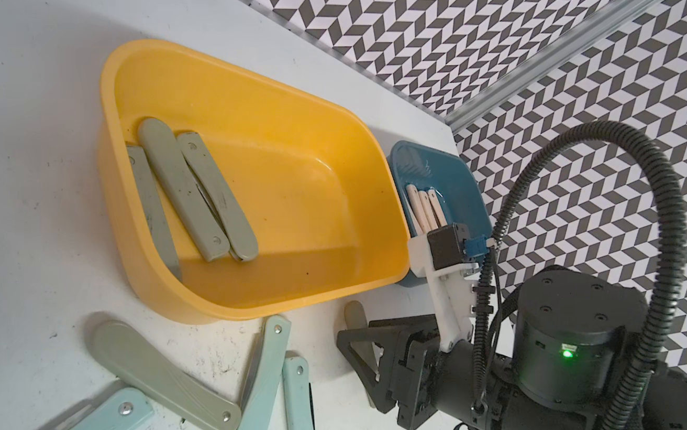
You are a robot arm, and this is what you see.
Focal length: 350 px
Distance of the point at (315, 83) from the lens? 468 millimeters from the camera.
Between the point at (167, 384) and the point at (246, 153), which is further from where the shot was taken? My answer is the point at (246, 153).
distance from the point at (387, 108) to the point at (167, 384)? My estimate is 490 millimeters.
